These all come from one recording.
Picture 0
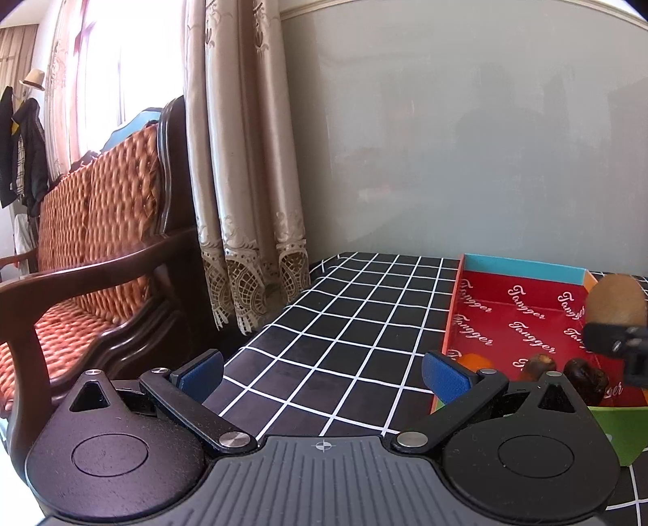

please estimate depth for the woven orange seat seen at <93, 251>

About 29.6 in.

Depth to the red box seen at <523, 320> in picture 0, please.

About 11.2 in.

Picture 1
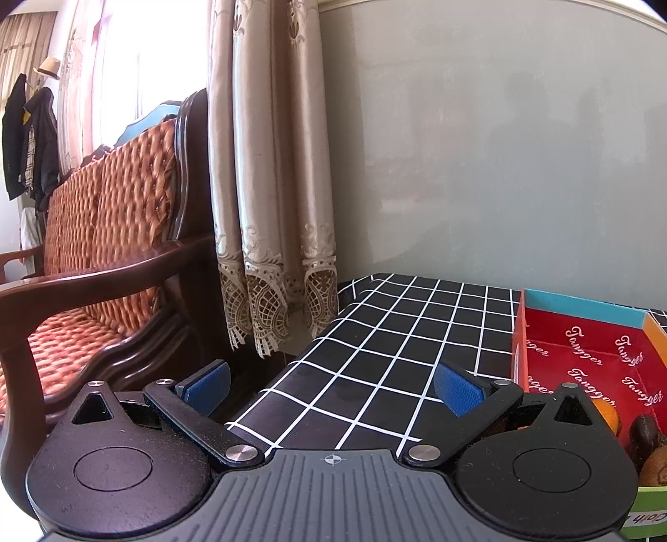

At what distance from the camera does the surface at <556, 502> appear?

About 1.4 in.

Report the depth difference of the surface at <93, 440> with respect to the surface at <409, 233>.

About -18.7 in.

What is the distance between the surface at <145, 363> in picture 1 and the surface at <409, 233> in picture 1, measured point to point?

About 21.4 in.

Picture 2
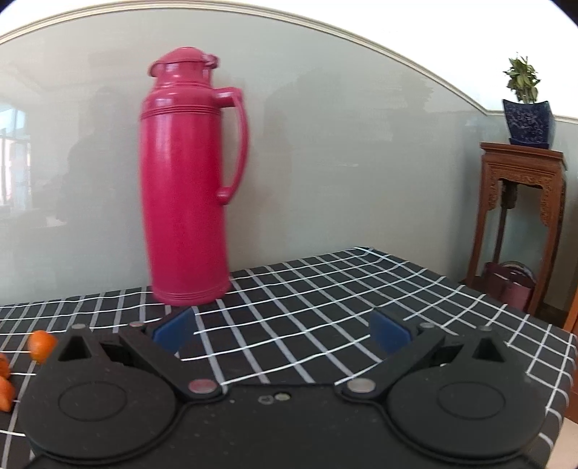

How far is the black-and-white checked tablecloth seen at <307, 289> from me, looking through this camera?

About 16.5 in.

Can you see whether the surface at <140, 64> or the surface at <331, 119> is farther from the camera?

The surface at <331, 119>.

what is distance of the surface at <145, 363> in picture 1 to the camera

About 19.6 in.

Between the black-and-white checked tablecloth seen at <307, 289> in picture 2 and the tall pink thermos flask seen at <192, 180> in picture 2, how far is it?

About 9.3 in.

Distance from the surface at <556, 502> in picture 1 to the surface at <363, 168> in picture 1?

About 21.7 in.

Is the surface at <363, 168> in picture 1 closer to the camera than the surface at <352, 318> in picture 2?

No.

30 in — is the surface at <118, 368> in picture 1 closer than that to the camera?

Yes.

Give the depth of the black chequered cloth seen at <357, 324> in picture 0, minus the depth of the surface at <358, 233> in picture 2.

-12.1 in.

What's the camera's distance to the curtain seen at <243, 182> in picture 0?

About 20.3 in.

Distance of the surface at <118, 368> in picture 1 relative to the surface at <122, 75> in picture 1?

About 52.7 in.

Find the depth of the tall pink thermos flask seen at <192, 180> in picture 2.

About 13.2 in.

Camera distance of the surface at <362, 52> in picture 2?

About 21.0 in.

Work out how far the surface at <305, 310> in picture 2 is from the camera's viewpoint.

About 14.1 in.

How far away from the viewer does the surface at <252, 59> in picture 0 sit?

About 18.3 in.

